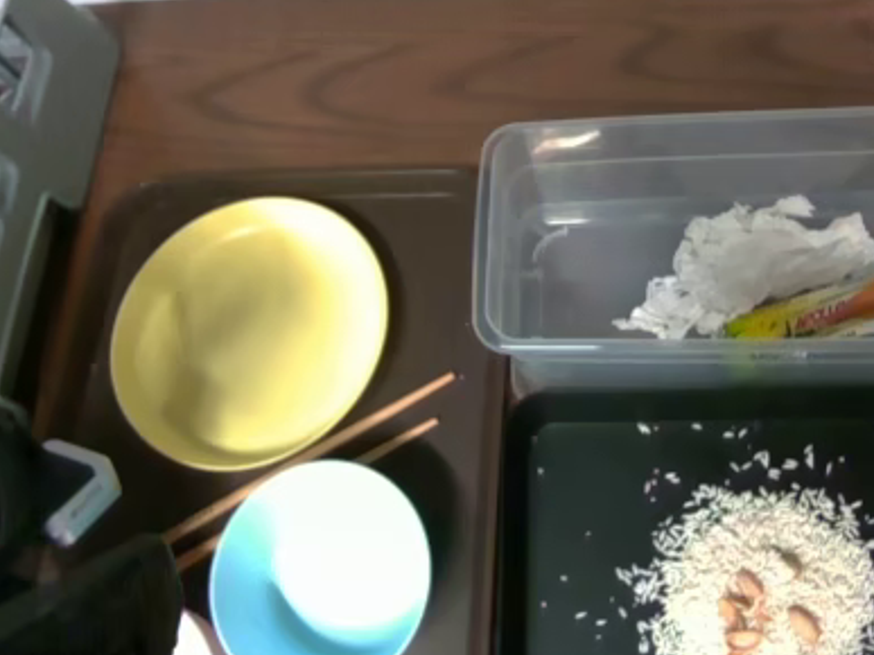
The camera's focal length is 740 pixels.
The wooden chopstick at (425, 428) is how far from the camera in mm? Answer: Maybe 451 mm.
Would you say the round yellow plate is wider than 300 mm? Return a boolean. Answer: False
